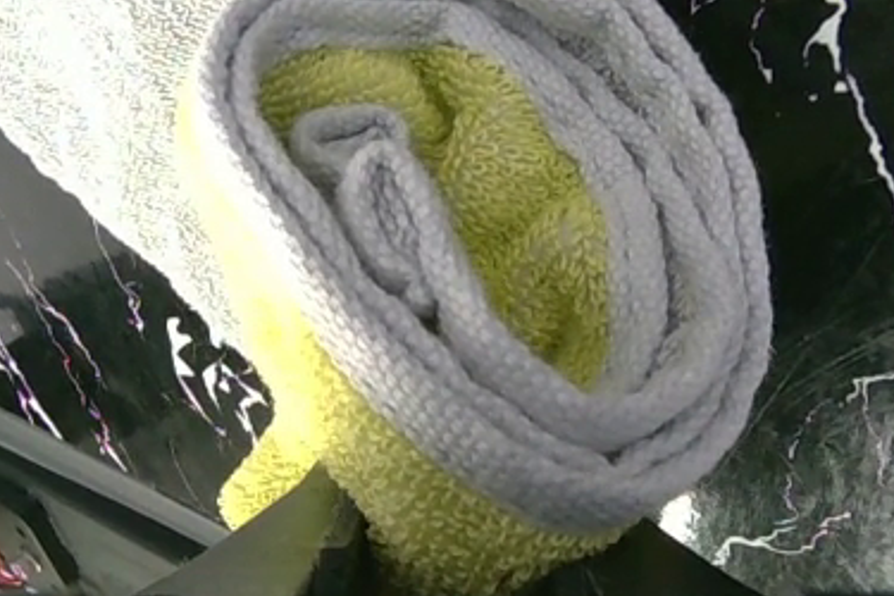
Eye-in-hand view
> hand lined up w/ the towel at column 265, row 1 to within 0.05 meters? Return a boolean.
False
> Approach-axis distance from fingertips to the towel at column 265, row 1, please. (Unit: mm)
20
